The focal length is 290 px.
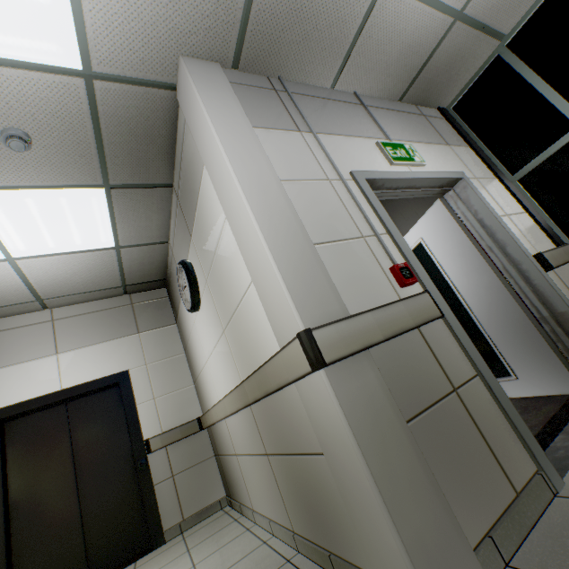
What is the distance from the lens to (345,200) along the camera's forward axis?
1974mm

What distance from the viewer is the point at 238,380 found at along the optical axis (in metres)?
2.39

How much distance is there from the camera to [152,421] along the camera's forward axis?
390cm

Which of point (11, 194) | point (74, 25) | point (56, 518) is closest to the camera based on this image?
point (74, 25)

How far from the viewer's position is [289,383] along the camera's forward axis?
1.48 metres

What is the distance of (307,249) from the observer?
158 cm

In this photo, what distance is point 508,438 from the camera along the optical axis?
58.7 inches

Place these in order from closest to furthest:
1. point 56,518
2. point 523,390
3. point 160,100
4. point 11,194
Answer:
point 160,100 → point 11,194 → point 523,390 → point 56,518

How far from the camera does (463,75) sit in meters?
3.30

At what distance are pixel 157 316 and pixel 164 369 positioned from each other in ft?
2.81

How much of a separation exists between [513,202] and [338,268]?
2707 mm

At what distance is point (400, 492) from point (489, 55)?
434 cm

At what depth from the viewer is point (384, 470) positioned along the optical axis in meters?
1.14

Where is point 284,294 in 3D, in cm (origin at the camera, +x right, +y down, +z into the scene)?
(0, 5, 141)

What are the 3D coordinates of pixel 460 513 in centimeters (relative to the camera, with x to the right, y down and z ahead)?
(74, 96, 120)

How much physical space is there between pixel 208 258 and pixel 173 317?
2.62 metres

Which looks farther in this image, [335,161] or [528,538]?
[335,161]

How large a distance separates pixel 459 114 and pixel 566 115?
1.09 m

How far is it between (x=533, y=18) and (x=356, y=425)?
4248mm

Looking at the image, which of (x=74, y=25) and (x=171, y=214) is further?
(x=171, y=214)

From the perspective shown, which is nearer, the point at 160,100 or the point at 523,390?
the point at 160,100

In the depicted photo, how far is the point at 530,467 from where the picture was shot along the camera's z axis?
1455 millimetres

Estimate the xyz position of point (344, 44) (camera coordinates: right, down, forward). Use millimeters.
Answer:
(506, -2036, 2429)
